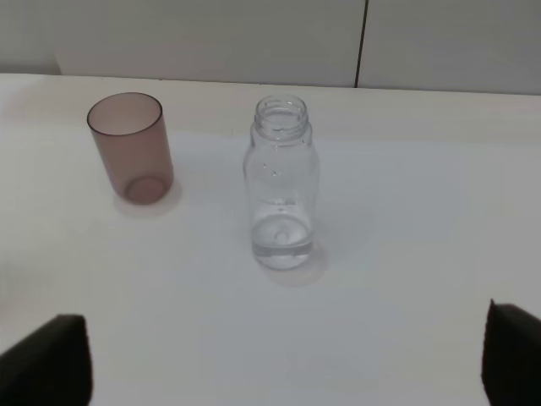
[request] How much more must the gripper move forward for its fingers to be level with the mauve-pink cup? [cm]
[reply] Around 36.0 centimetres.
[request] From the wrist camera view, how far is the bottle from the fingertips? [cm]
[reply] Around 29.0 centimetres.
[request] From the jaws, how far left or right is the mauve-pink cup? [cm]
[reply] Left 13.1 centimetres.
